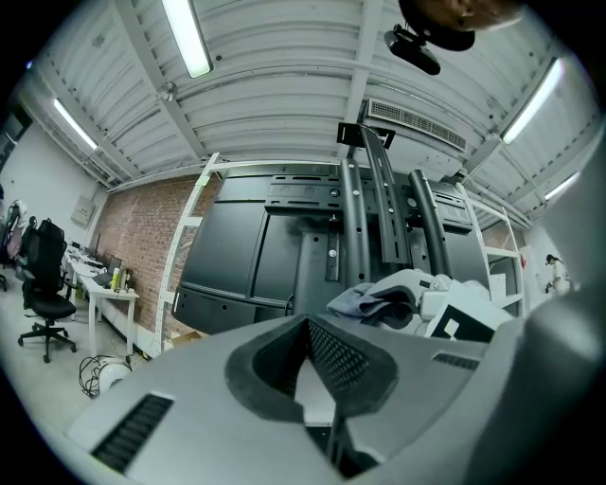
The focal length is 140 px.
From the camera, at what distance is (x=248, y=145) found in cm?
164.1

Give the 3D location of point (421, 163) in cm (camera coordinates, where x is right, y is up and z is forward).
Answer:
(132.1, 89.8, 121.0)

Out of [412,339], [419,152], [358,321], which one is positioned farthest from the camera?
[419,152]

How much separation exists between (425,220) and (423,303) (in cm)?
30.3

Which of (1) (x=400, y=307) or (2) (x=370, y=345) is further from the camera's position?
(1) (x=400, y=307)

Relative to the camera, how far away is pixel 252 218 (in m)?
0.445

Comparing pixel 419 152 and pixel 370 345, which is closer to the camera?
pixel 370 345

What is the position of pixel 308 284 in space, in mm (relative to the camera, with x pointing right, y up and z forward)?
(10, -96, 324)

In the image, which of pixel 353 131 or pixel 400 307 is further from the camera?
pixel 353 131

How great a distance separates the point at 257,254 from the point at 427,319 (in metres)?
0.386

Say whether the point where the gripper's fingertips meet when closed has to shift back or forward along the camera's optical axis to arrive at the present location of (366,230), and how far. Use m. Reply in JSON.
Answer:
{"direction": "forward", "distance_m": 0.159}

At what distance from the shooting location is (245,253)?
1.304 feet

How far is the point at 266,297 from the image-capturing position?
13.63 inches

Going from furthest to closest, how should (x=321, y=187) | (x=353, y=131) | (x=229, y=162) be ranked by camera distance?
(x=229, y=162)
(x=353, y=131)
(x=321, y=187)

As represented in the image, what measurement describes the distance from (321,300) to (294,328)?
9.05 inches

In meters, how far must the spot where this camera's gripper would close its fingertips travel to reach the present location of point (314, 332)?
0.019

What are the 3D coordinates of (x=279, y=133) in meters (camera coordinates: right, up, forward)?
(-0.291, 1.339, 1.473)

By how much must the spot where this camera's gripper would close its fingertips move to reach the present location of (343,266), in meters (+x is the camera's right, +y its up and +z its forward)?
(0.086, -0.002, 0.222)

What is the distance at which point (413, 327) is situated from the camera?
0.366 feet

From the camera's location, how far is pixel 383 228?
31.2cm

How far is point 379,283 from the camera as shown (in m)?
0.184

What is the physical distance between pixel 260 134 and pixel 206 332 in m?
2.014

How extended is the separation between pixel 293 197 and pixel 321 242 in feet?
0.458

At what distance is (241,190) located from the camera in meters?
0.503

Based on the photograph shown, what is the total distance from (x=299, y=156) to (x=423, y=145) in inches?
56.69

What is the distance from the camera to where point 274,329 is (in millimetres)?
85

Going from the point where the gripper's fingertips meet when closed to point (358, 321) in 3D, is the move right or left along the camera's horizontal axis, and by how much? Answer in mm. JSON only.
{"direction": "right", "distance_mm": 57}
